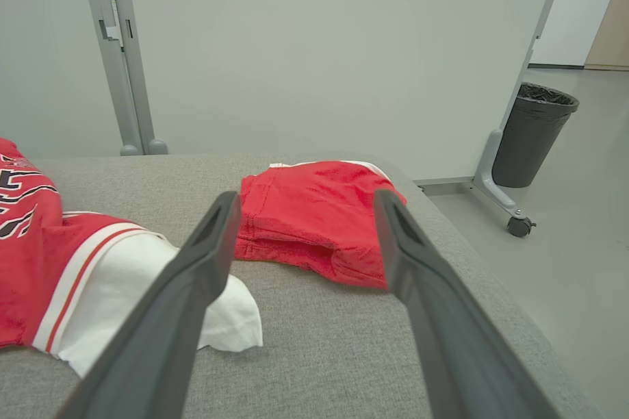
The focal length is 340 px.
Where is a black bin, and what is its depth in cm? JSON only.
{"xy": [543, 108], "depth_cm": 96.6}
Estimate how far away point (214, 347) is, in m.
0.22
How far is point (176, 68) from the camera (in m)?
0.70
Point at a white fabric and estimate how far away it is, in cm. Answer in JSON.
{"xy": [132, 262], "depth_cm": 20.7}
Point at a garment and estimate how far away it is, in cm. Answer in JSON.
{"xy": [309, 230], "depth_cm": 26.9}
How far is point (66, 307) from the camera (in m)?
0.20
